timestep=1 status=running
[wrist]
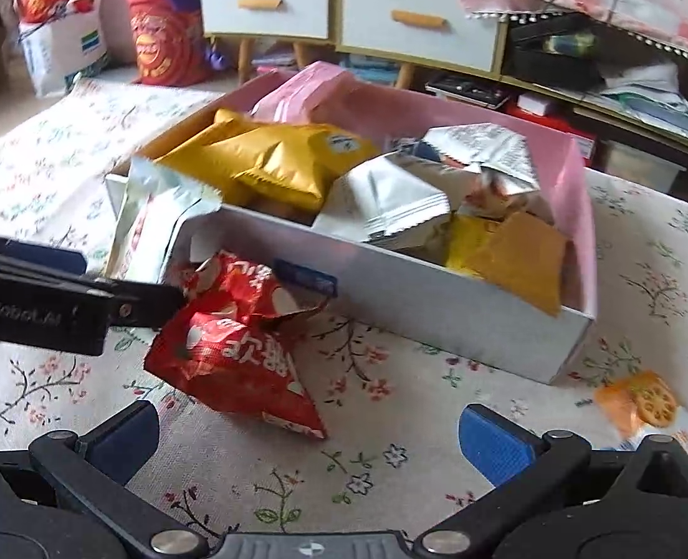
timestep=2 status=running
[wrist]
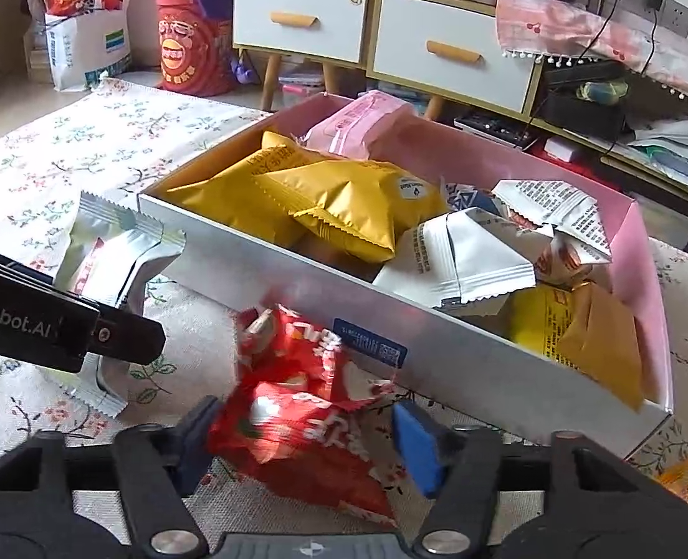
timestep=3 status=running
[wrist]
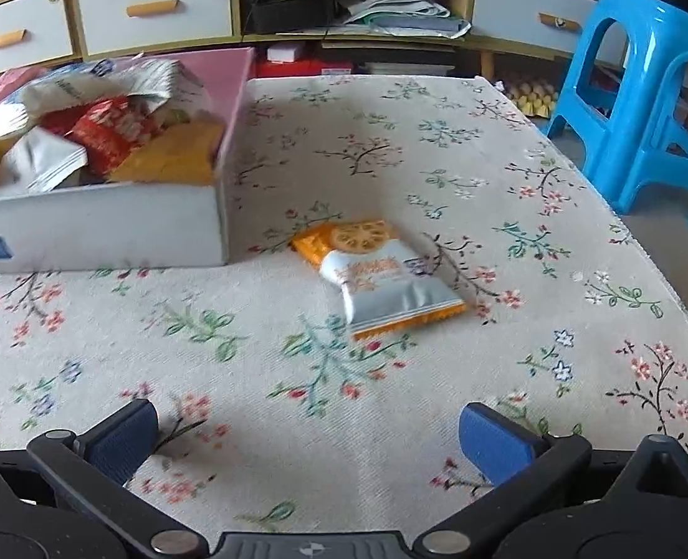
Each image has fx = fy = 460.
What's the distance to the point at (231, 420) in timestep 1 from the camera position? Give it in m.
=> 0.175 meters
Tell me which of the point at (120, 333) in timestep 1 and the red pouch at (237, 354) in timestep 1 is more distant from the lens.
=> the point at (120, 333) in timestep 1
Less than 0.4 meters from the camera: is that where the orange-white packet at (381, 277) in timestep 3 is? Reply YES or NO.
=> YES
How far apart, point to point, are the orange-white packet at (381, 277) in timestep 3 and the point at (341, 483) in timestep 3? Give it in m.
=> 0.082 meters
